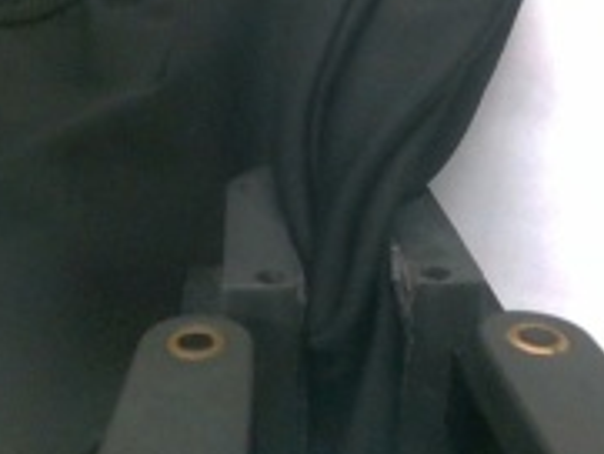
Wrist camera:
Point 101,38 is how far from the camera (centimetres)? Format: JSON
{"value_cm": 15.5}
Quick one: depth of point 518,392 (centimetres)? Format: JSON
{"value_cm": 6.2}
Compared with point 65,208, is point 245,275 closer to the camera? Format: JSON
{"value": true}
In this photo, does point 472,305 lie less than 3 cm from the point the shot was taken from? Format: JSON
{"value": false}
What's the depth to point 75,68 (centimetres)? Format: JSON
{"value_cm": 15.3}
